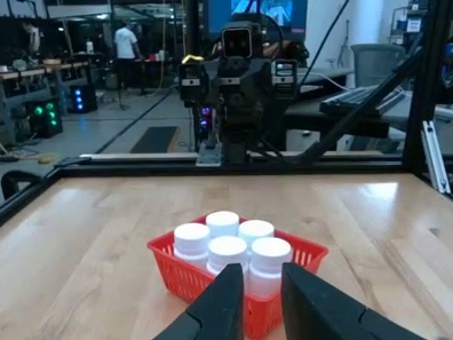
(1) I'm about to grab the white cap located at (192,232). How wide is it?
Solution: 0.033 m or so.
